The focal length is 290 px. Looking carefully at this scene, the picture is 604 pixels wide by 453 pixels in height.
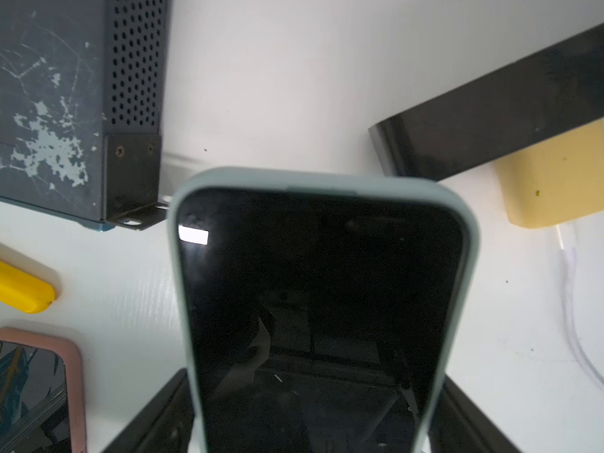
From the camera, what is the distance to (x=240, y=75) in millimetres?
167

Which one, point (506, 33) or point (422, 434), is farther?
point (506, 33)

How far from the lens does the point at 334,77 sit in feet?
0.527

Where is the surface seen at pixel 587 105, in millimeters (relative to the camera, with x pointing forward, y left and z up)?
(107, -109, 43)

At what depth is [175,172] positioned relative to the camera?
0.184 m

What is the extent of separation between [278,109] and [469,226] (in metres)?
0.130

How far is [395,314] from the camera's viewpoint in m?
0.080

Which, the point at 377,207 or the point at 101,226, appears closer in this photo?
the point at 377,207

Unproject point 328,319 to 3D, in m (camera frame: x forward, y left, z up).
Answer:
(0.083, -0.008, -0.024)

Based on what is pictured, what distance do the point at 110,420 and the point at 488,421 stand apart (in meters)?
0.271

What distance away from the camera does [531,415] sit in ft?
0.614

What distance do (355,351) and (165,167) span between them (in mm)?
157

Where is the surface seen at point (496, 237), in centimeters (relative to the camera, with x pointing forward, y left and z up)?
(16.7, -11.4, -0.5)

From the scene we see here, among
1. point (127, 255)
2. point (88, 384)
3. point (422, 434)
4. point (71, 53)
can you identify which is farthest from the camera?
point (88, 384)

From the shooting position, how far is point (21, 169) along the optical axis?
148 millimetres

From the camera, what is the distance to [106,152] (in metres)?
0.140

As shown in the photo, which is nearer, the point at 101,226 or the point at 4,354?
the point at 101,226

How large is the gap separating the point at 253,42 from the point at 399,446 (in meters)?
0.186

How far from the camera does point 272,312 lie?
8.3 centimetres

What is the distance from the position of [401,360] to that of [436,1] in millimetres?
163

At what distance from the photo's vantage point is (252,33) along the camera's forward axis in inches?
6.36

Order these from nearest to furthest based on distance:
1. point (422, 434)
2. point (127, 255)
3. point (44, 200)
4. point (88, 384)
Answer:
point (422, 434) < point (44, 200) < point (127, 255) < point (88, 384)

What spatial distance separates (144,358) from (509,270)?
0.822 ft
